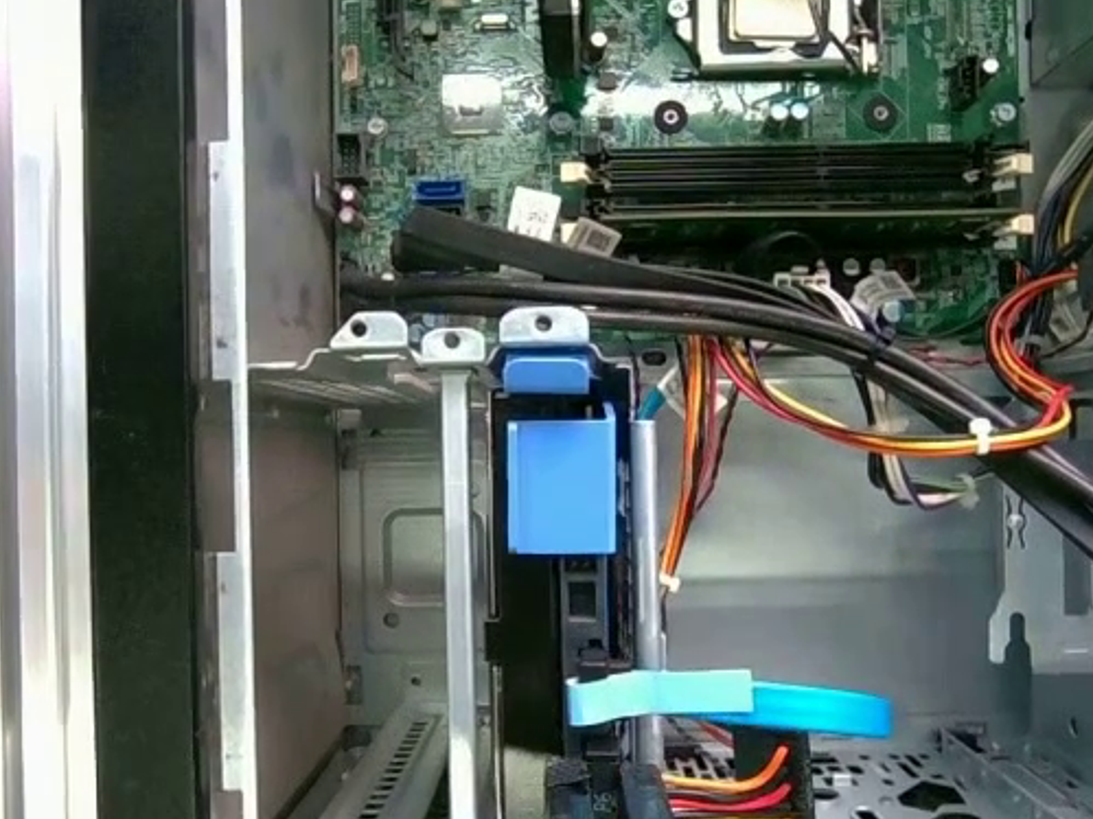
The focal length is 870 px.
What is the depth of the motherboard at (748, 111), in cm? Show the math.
Physical size ≈ 24.2 cm
Endpoints: (338, 111), (1019, 111)
Apparent size = 1019 − 338 = 681 px
Depth = focal length × physical size / apparent size = 870 × 24.2 / 681 = 30.9 cm
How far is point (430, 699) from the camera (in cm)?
32.2
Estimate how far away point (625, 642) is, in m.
0.179
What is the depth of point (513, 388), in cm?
16.6
